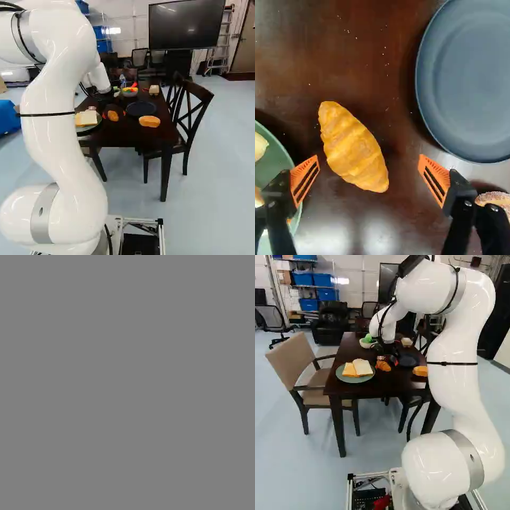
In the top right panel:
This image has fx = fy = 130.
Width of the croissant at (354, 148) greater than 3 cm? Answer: Yes.
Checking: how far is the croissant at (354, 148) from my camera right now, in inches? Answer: 5.7 in.
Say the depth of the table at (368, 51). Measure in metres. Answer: 0.171 m.
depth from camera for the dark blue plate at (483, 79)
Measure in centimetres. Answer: 18.8 cm.
